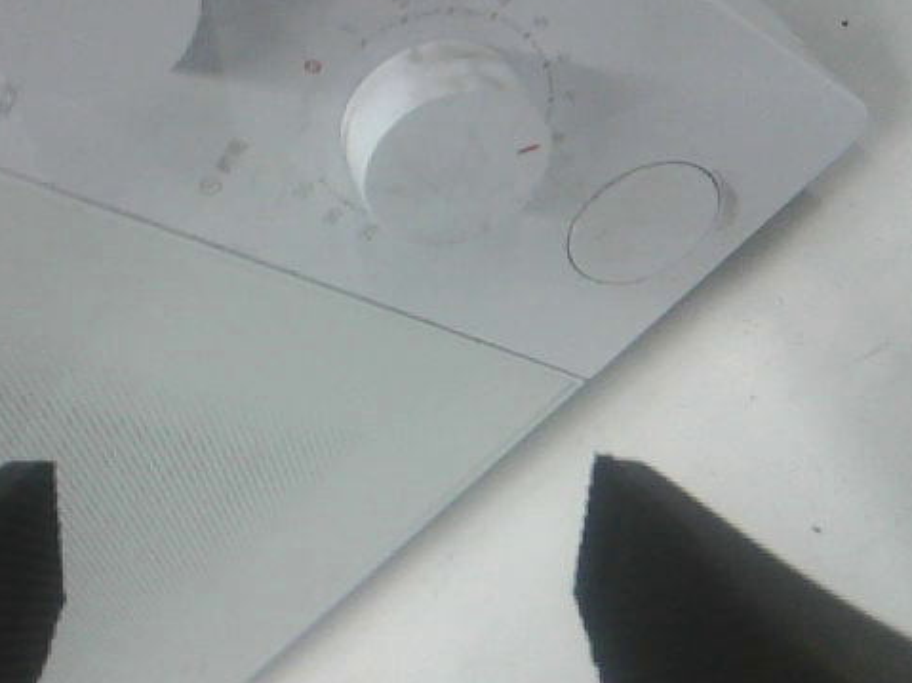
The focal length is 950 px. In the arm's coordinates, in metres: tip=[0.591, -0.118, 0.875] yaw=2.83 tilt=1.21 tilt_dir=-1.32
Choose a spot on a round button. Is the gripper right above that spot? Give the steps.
Round button: pixel (644, 223)
Spot straight below the gripper: (877, 656)
Error right in the image ≈ -0.002 m
Error up in the image ≈ 0.087 m
Image right, in the arm's axes = (cos(yaw), sin(yaw)) = (cos(2.83), sin(2.83)) = (-0.952, 0.307)
Image up, in the arm's axes = (-sin(yaw), cos(yaw)) = (-0.307, -0.952)
Move = error right · image right + error up · image up = -0.002 · (-0.952, 0.307) + 0.087 · (-0.307, -0.952) = (-0.025, -0.083) m
New position = tip + move = (0.591, -0.118) + (-0.025, -0.083) = (0.566, -0.201) m
Distance to move = √((-0.025)² + (-0.083)²) = 0.087 m
Lined up (within 0.02 m)? 0.087 ≥ 0.02, so no
